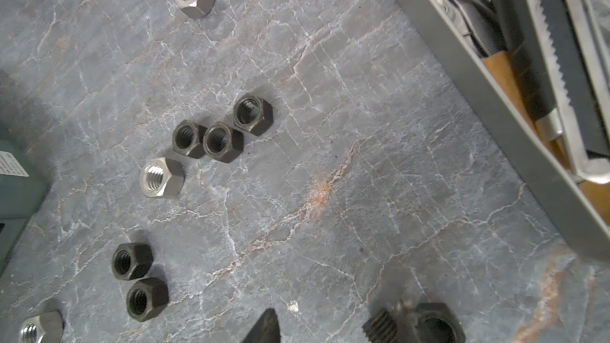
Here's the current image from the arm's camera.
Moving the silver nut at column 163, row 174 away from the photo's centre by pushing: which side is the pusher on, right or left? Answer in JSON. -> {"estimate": "right"}
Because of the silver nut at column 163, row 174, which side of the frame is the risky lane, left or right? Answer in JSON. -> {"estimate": "left"}
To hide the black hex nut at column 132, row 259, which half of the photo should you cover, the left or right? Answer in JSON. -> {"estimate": "left"}
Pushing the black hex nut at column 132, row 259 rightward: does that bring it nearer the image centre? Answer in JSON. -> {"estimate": "yes"}
